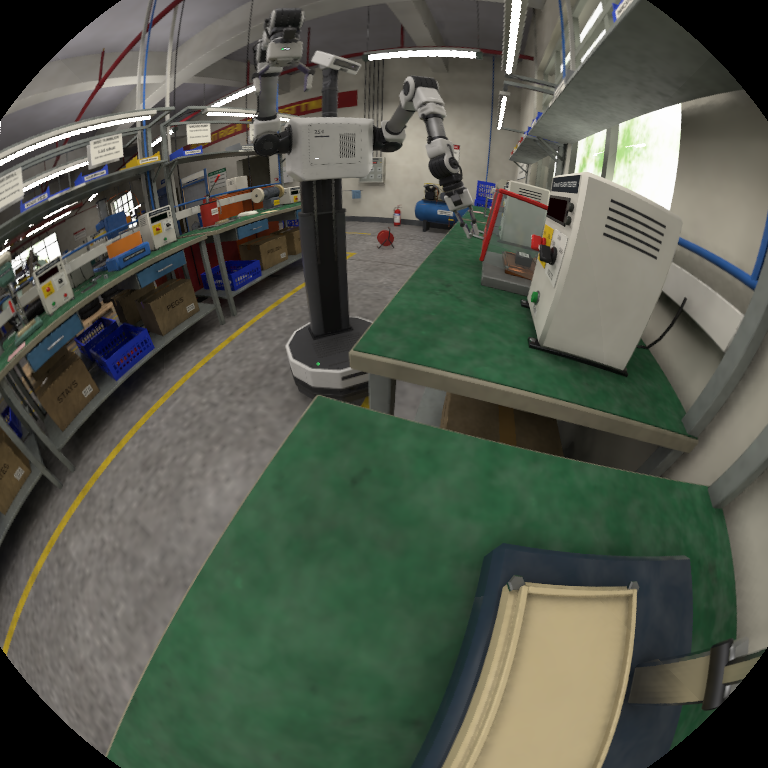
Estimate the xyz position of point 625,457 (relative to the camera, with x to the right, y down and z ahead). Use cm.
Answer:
(67.1, 20.4, 55.7)

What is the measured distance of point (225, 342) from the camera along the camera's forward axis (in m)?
1.942

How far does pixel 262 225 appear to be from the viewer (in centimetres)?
217.8

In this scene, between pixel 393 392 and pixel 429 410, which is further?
pixel 429 410

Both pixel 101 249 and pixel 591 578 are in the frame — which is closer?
pixel 591 578

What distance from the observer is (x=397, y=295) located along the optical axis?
603 mm

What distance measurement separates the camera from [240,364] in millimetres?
1735

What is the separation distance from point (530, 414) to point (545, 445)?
121mm

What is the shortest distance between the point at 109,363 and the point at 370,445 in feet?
6.655

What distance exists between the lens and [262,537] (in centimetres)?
21.8

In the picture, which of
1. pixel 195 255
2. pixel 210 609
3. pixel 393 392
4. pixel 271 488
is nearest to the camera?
pixel 210 609

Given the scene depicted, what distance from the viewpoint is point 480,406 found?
2.657ft

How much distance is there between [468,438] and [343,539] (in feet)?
0.587

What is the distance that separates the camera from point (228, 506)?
1.002 m

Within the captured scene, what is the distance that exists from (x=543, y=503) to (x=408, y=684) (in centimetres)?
21.8

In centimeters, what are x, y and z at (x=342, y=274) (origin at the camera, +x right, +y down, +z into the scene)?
(-20.9, -55.3, 133.3)

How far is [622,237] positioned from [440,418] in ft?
3.206

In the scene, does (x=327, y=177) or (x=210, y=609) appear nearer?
(x=210, y=609)

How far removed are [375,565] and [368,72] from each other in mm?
7661

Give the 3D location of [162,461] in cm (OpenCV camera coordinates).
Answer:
(-117.2, 41.0, 112.1)

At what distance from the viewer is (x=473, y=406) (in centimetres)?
81.0

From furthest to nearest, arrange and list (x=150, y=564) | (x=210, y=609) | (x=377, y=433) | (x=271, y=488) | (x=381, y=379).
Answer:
(x=150, y=564), (x=381, y=379), (x=377, y=433), (x=271, y=488), (x=210, y=609)

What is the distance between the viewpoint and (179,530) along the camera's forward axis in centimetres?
87.4
